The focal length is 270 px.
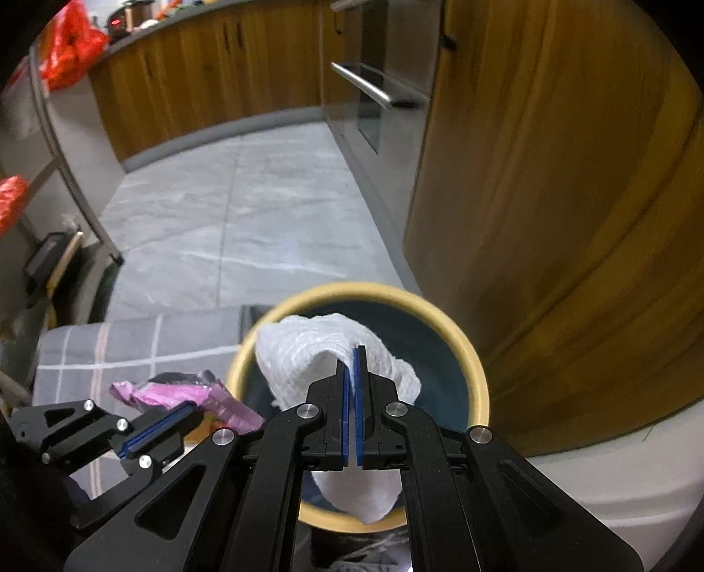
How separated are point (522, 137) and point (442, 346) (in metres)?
0.23

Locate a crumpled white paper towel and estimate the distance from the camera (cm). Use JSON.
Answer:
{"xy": [334, 352], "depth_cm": 12.1}

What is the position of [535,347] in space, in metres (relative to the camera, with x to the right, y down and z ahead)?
(0.183, 0.058, 0.224)

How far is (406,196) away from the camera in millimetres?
481

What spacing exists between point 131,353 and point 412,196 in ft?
1.68

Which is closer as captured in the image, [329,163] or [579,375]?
[579,375]

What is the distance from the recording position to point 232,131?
3.715ft

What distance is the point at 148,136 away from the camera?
3.104 feet

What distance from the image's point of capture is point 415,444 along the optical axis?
0.06 metres

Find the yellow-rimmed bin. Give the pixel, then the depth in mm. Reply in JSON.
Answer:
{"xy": [477, 379], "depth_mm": 242}

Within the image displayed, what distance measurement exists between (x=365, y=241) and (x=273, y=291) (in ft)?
0.90

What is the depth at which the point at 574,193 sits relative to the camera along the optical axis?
0.15 metres

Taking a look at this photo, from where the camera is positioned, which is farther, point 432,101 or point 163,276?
point 163,276

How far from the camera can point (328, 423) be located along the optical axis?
7.6cm

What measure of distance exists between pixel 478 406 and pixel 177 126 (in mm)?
1593

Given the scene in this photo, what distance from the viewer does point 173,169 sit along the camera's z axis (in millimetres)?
1006

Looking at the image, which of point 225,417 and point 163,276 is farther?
point 163,276

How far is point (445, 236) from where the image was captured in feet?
1.24

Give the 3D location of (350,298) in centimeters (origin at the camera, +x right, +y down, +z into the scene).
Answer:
(-0.3, 1.0, 30.5)
